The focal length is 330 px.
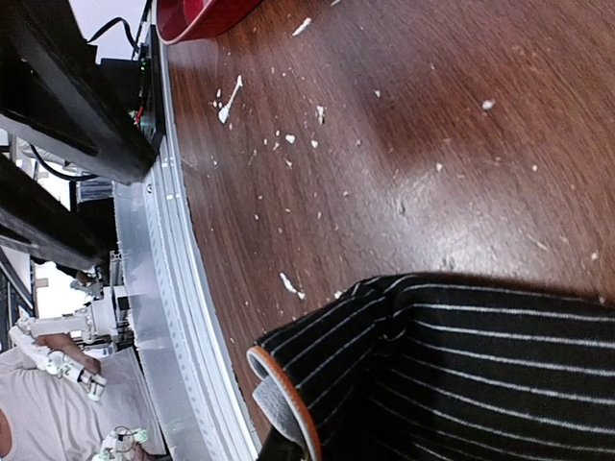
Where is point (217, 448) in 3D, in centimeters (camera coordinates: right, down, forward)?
(-8.3, 19.4, 23.5)

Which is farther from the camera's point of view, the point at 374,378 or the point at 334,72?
the point at 334,72

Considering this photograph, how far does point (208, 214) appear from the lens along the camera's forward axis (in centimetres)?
20.1

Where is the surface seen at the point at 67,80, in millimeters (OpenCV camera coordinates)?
(-59, -36, 58)

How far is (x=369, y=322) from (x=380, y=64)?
7.4 centimetres

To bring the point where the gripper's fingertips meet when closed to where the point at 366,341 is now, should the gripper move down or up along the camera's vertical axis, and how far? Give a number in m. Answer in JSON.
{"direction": "up", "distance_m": 0.026}

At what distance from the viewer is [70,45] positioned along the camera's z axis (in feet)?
0.180

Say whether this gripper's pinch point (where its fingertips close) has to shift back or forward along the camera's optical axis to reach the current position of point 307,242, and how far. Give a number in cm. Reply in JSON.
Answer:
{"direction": "forward", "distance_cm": 3.0}

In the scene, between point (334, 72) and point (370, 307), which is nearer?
point (370, 307)

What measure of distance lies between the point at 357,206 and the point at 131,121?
7.1 cm

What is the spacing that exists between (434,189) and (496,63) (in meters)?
0.036

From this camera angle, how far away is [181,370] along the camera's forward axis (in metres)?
0.292

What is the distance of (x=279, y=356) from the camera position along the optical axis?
0.071 metres

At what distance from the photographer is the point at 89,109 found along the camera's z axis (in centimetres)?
6.6

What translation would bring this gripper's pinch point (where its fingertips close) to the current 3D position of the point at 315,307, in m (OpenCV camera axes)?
(0.000, -0.025, 0.029)

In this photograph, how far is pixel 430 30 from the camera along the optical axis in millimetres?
74

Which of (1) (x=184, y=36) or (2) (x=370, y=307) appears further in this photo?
(1) (x=184, y=36)

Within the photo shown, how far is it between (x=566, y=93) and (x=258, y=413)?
7.93 inches

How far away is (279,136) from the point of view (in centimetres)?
13.3

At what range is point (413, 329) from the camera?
8.0 centimetres

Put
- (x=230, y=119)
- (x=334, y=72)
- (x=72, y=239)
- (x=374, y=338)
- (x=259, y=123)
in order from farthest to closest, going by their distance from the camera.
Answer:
(x=230, y=119) → (x=259, y=123) → (x=334, y=72) → (x=374, y=338) → (x=72, y=239)

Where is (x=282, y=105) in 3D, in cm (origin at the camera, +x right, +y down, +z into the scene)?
(-1.2, -5.1, 13.0)

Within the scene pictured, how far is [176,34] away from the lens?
0.198 meters

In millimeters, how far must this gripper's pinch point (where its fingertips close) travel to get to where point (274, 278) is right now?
63

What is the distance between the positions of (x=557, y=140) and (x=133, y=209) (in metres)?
0.502

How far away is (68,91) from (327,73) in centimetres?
8.3

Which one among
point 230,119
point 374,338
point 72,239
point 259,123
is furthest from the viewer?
point 230,119
